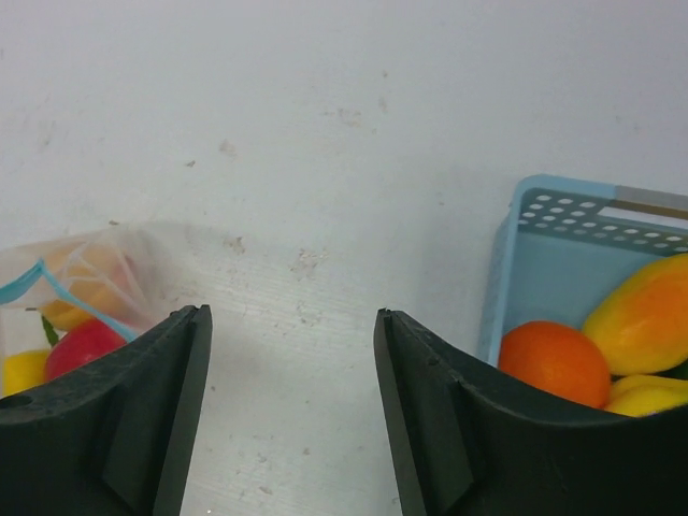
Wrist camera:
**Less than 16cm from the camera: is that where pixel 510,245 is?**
no

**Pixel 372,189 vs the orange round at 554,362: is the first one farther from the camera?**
yes

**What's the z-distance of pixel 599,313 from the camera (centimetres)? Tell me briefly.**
In camera coordinates, pixel 599,313 has a depth of 35.7cm.

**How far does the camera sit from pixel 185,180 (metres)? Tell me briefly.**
In this image, the depth of pixel 185,180 is roughly 0.437m.

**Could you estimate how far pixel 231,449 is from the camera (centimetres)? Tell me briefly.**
Seen from the camera, pixel 231,449 lies at a depth of 37.9cm.

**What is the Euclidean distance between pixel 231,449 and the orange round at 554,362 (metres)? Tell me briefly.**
The distance from pixel 231,449 to the orange round at 554,362 is 0.255m.

